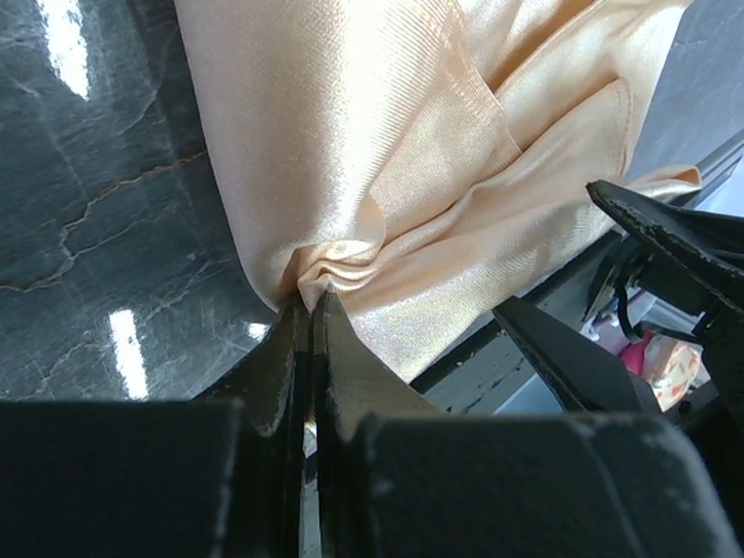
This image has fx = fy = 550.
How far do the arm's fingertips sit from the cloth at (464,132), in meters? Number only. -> 0.073
